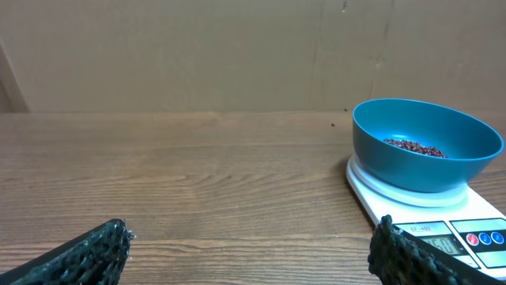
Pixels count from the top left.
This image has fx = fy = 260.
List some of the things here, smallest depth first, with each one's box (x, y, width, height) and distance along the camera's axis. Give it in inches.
1. white digital kitchen scale: [346, 155, 160, 125], 11.5 in
2. blue bowl: [353, 99, 151, 93], 13.3 in
3. dark red bean: [384, 139, 64, 19], 15.1 in

